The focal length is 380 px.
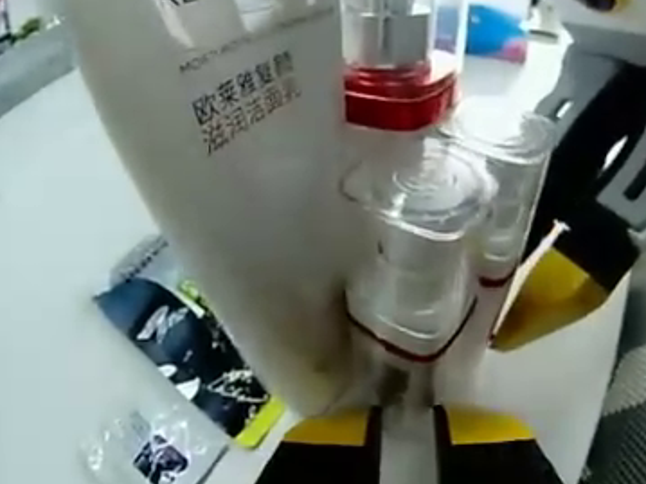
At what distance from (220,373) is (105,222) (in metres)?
0.181

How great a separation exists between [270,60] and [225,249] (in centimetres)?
3.3

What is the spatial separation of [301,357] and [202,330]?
11.4 centimetres

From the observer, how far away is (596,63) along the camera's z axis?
0.377 feet

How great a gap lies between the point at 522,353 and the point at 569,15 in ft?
0.504

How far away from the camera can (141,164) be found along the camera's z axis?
0.050 metres

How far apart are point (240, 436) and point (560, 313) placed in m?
0.138

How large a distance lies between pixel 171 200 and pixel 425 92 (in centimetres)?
6.4

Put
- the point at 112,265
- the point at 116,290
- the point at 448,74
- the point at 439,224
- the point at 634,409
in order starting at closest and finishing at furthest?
the point at 439,224
the point at 448,74
the point at 634,409
the point at 116,290
the point at 112,265

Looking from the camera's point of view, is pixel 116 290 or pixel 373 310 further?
pixel 116 290

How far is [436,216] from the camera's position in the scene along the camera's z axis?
2.66 inches

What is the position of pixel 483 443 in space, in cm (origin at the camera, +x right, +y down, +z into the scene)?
(3.6, 4.9, 7.7)

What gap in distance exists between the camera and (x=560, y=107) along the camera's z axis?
0.424 feet

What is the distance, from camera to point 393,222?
6.9 centimetres

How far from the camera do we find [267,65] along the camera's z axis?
2.23 inches

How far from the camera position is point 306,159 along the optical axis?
2.82 inches

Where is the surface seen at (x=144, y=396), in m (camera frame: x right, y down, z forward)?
(-0.094, 0.076, 0.168)

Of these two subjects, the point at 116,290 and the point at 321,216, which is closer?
the point at 321,216

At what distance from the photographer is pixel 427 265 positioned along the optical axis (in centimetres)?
7.2

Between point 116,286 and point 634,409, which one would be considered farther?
point 116,286

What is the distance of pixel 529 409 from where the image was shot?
0.140m

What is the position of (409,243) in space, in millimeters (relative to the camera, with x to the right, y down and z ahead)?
(16, 0, 70)

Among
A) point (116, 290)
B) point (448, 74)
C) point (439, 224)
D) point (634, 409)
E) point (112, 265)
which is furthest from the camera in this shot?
point (112, 265)
